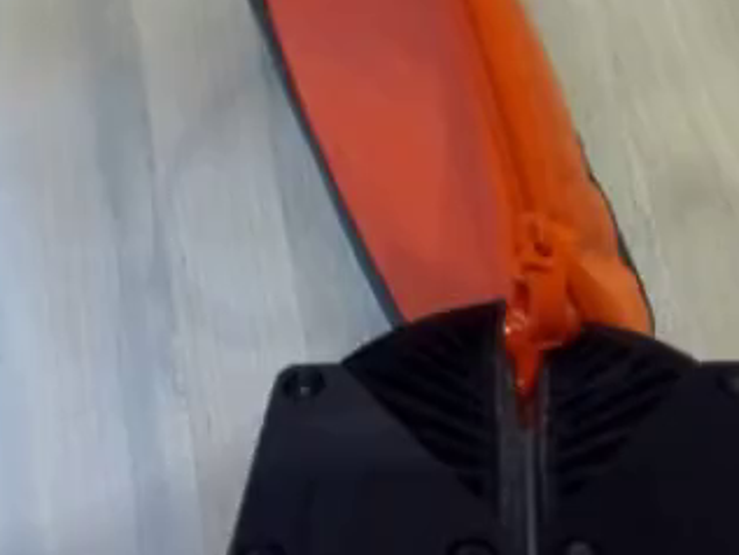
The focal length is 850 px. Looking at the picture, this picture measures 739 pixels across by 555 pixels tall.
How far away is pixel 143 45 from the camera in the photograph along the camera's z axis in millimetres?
360

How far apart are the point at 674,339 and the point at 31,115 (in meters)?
0.264

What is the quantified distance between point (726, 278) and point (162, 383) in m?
0.210

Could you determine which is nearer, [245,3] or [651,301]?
[651,301]

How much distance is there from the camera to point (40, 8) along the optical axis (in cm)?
37.1

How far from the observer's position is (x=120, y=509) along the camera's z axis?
322 millimetres

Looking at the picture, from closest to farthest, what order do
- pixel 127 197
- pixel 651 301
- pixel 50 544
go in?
pixel 651 301 < pixel 50 544 < pixel 127 197

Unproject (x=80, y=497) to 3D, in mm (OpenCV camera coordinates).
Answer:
(-100, 78, 326)

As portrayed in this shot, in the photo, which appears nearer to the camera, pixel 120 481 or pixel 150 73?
pixel 120 481

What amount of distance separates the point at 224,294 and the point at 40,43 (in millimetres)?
132

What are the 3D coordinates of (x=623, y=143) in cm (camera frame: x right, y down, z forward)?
(9.7, -5.1, 31.5)

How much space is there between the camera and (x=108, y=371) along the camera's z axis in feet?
1.094

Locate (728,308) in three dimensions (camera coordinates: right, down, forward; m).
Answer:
(0.131, 0.012, 0.296)

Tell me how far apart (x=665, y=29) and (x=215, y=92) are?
180 millimetres

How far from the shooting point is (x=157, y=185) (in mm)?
346

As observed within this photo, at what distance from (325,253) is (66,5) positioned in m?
0.152

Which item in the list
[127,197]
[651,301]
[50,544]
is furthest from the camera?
[127,197]

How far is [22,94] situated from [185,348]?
12.5 cm

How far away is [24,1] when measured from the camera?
1.226 ft

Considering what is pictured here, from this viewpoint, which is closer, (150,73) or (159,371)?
(159,371)

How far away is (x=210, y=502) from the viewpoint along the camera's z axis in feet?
1.040

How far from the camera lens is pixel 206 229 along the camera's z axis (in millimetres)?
338

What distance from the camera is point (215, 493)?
1.041ft
